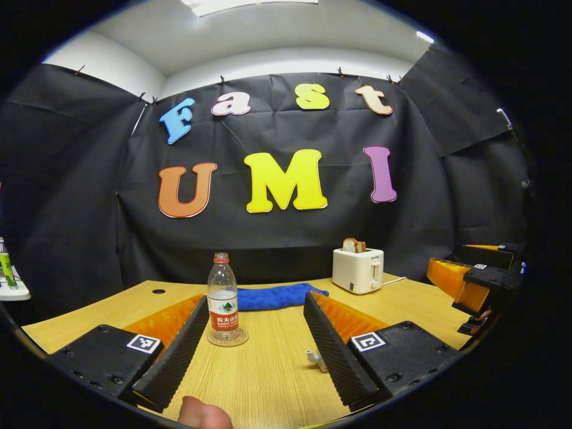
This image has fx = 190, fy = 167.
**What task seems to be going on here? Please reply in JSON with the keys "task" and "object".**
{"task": "positioning a gripper around or near a bottle, perhaps to grasp or release it", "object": "clear plastic bottle with a red cap"}

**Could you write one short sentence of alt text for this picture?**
A robot gripper's view of a wooden table holding a bottle, a blue cloth and a toaster, with colourful letters on a black backdrop.

**Which object lies further away from the lens, pixel [166, 95] or the round coaster at [228, 339]?**
pixel [166, 95]

**Pixel [363, 330] and pixel [302, 251]: which one is nearer to the camera?**
Pixel [363, 330] is the nearer one.

**Quick one: pixel [173, 123] or pixel [111, 309], which is farther out from the camera?**
The farther one is pixel [173, 123].

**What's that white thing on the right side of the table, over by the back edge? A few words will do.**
A toaster with bread in it

